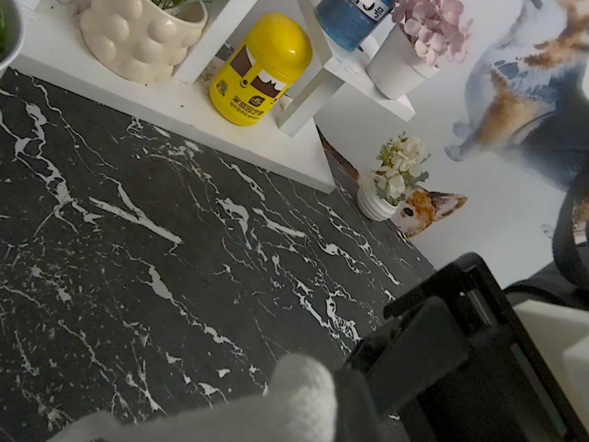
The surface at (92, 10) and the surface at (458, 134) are 52.5 centimetres apart.
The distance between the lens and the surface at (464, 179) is 70.8 centimetres.
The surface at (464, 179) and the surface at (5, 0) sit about 63.8 centimetres from each other.
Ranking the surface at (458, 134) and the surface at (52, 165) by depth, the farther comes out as the surface at (458, 134).
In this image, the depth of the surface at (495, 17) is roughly 58.5 centimetres.
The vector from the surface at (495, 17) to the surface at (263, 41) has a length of 35.8 centimetres.
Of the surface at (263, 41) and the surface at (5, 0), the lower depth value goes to the surface at (5, 0).
